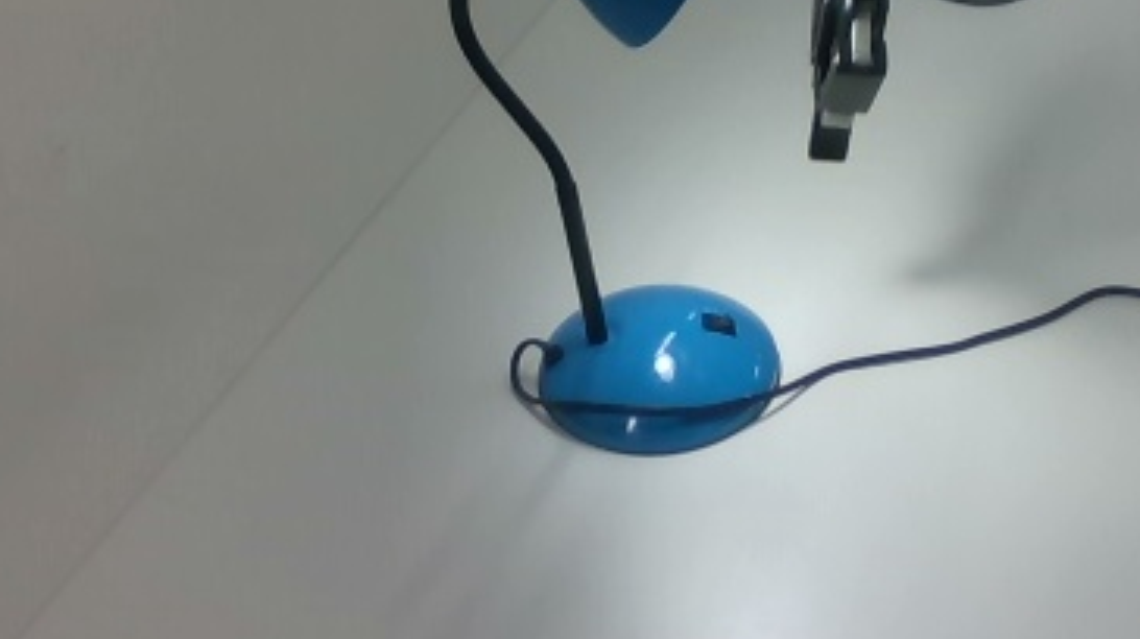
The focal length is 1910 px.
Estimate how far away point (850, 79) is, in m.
0.990
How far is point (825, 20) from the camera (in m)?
1.012
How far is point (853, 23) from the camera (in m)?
0.988
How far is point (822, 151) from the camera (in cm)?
106.0
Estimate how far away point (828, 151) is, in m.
1.060
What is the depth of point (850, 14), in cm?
98.5
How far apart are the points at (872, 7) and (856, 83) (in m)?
0.040
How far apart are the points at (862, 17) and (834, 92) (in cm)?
4.3
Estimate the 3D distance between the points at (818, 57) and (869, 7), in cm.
5.0
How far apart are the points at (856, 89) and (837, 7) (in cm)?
4.4
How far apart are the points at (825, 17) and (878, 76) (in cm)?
5.0
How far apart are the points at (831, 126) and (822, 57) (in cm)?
4.5
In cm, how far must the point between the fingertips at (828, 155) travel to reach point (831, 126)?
2.9
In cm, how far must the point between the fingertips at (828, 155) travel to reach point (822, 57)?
7.2
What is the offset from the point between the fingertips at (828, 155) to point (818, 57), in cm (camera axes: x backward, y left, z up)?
5.1, 0.9, 5.1
